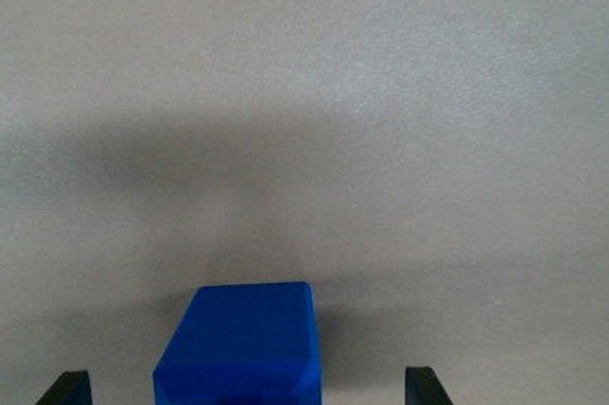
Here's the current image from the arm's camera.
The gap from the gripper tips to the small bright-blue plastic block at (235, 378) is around 1.2 cm.
